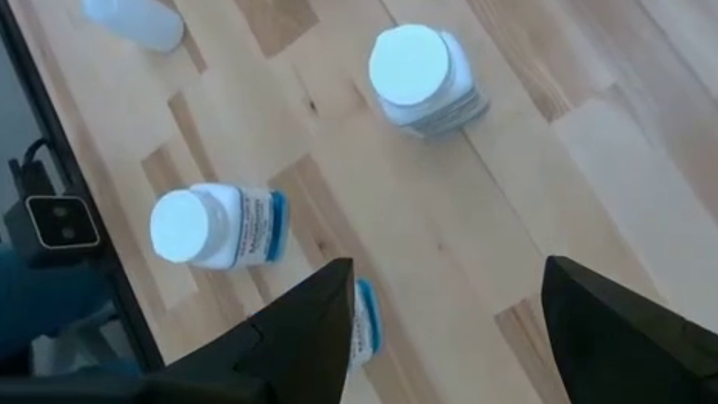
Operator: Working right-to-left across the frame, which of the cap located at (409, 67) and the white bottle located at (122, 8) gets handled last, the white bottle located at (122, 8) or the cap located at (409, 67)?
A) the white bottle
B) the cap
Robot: A)
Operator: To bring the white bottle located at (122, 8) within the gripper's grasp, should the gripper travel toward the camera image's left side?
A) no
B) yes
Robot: B)
